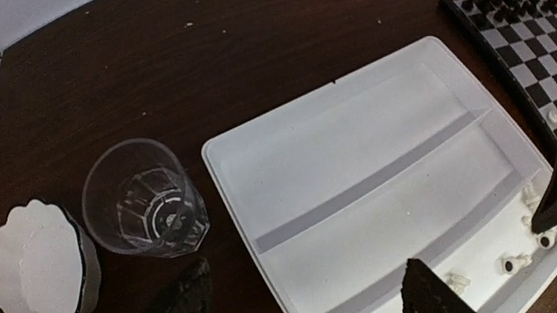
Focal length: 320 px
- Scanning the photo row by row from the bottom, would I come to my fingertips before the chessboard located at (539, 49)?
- Yes.
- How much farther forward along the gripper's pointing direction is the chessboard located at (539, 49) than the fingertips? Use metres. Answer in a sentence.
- Looking down the gripper's axis, the fingertips are behind the chessboard located at (539, 49) by 0.301 metres.
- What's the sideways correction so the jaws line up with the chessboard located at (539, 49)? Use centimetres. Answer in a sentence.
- For the fingers to line up with the chessboard located at (539, 49), the hand should shift 32.3 centimetres right.
